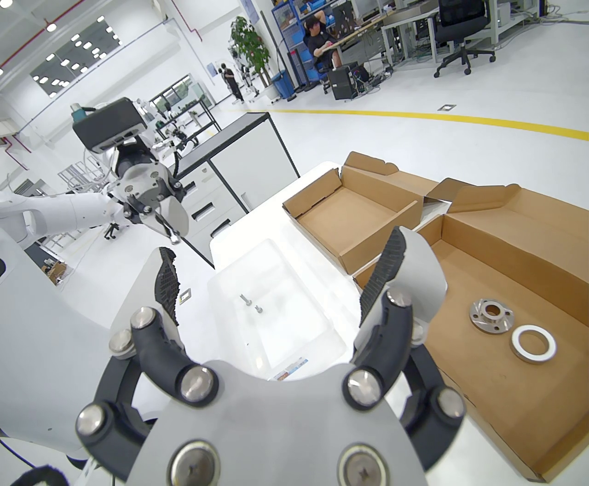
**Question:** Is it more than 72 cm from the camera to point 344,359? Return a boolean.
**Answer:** False

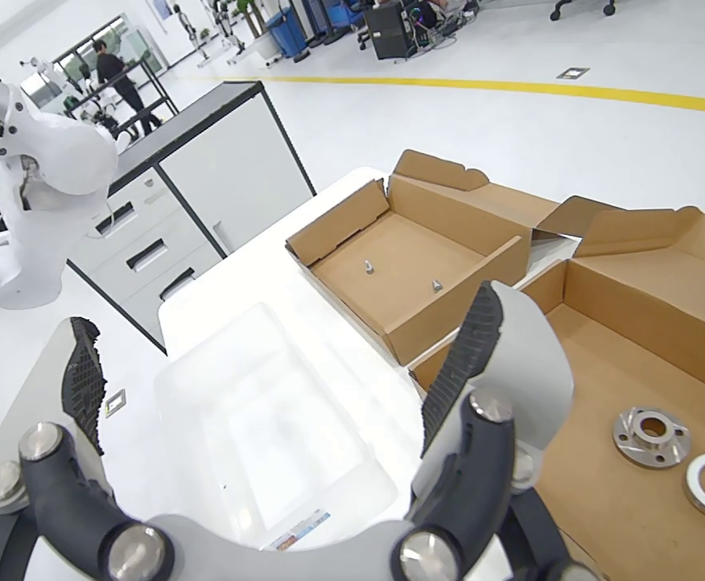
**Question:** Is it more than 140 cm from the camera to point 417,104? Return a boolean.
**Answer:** True

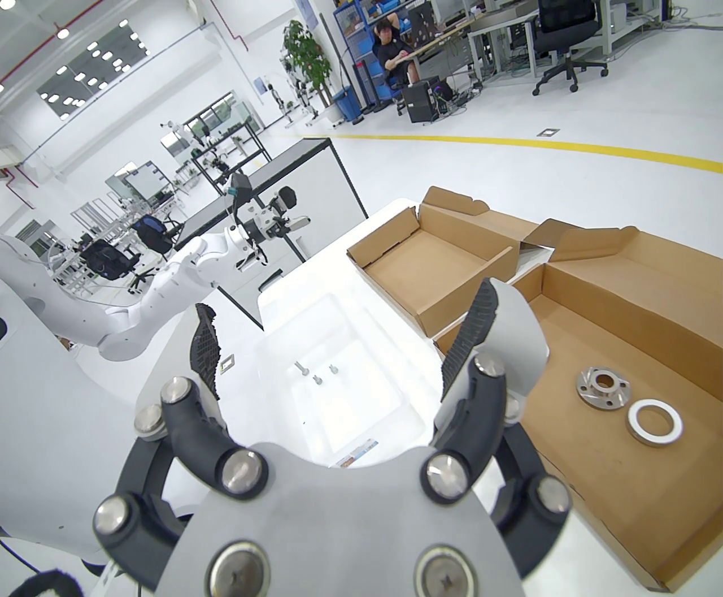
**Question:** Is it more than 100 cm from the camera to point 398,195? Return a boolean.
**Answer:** True

